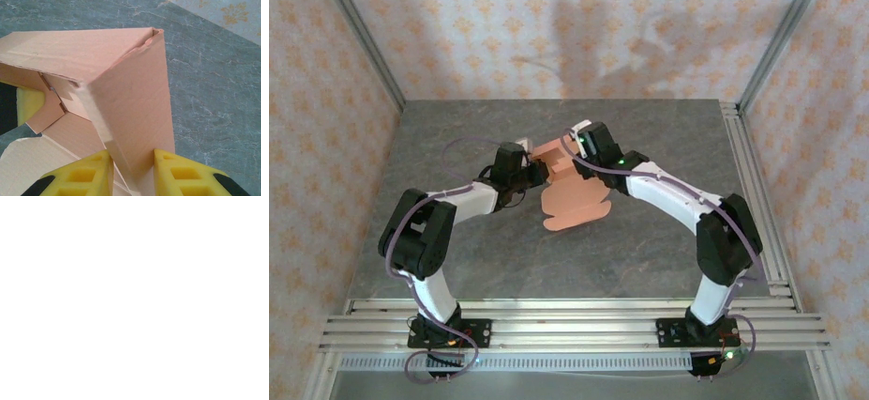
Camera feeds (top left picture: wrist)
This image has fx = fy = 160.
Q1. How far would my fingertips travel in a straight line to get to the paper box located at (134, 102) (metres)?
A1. roughly 0.039 m

